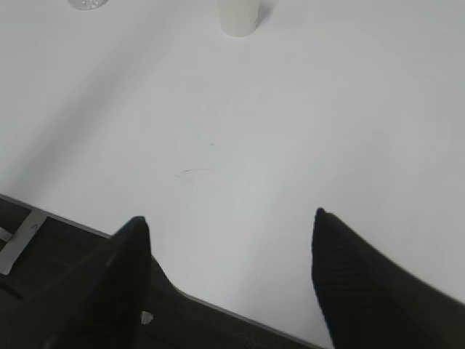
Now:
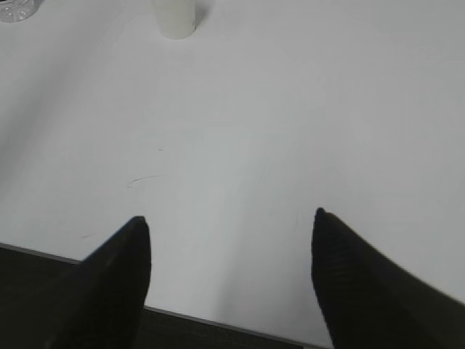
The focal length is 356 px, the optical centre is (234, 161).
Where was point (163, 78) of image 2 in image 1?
[220, 74]
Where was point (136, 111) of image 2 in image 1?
[192, 104]
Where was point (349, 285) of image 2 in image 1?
on the gripper
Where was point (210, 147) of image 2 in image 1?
[260, 146]
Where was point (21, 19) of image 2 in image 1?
[93, 7]
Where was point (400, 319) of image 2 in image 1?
on the gripper
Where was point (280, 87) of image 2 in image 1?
[337, 92]
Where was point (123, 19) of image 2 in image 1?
[187, 13]
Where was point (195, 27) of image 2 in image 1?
[257, 26]
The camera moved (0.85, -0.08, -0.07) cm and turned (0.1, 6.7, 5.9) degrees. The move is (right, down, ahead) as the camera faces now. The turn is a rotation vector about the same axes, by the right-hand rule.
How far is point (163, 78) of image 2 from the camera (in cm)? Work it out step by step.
Same point in image 1: (220, 74)
Lens distortion: small
Corrected for the turn = (220, 74) rotated by (-0.1, -6.7, -5.9) degrees = (169, 78)
Shift in x = 169 − 163 = 6 px, too small to triangulate
Depth ≈ 47.5 cm
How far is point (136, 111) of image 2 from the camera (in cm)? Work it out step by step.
Same point in image 1: (192, 104)
Lens distortion: small
Corrected for the turn = (192, 104) rotated by (-0.1, -6.7, -5.9) degrees = (143, 110)
Shift in x = 143 − 136 = 7 px, too small to triangulate
Depth ≈ 44.1 cm
